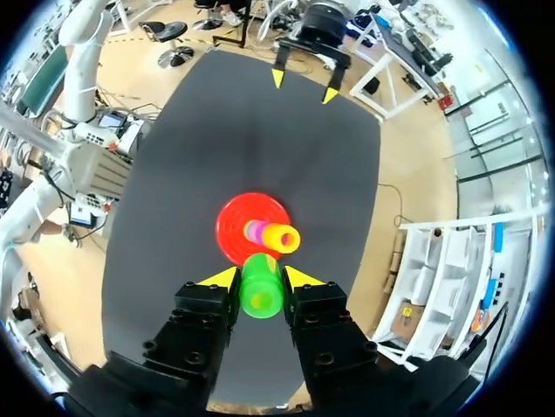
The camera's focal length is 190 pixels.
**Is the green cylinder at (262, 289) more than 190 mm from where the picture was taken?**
No

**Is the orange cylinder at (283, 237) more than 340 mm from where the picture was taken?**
No

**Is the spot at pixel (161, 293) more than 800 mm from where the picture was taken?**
No

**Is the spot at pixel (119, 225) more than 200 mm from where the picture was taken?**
Yes

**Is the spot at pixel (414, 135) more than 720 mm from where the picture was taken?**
Yes

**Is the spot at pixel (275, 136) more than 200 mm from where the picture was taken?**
Yes

